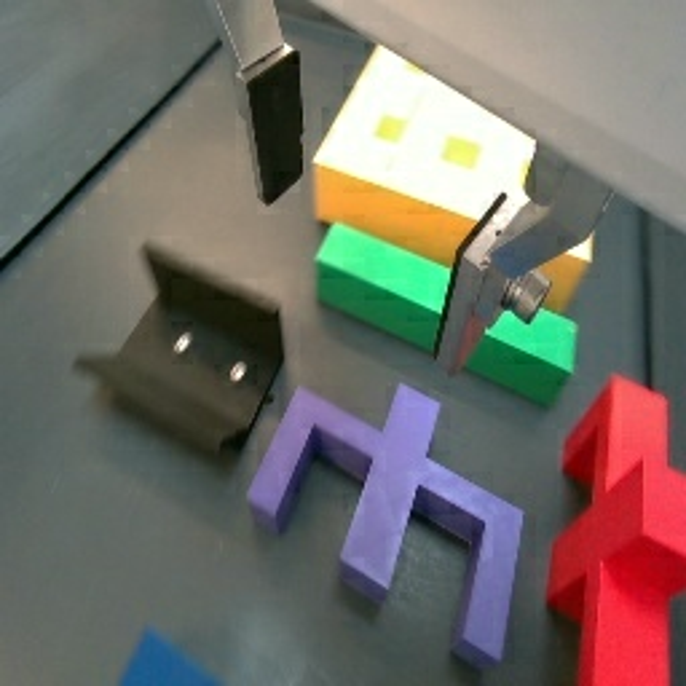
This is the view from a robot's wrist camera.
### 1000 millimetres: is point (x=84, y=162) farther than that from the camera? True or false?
false

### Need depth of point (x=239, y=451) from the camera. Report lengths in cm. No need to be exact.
30 centimetres, roughly.

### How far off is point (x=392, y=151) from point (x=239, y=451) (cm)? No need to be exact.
Somewhere around 24 centimetres.

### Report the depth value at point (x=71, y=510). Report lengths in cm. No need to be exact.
Looks like 28 centimetres.

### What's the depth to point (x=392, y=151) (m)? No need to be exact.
Approximately 0.38 metres.

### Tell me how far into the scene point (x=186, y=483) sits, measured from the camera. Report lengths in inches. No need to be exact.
11 inches.

